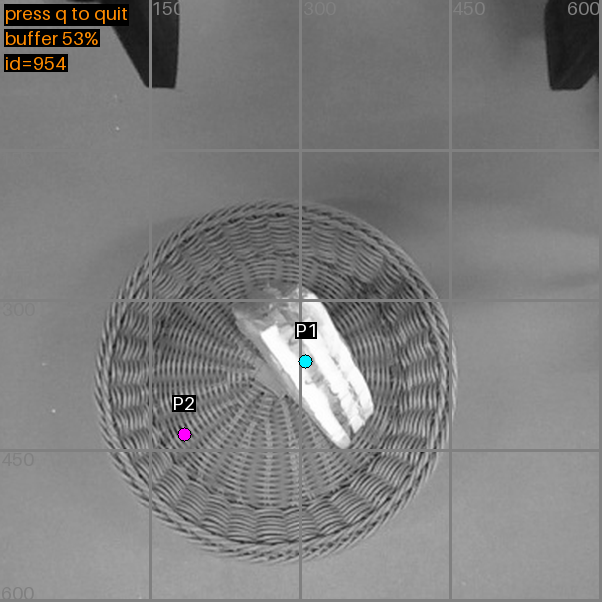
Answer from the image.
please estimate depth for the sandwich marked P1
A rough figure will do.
46 centimetres
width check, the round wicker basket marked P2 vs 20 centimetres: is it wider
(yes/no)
yes
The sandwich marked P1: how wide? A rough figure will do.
6 centimetres
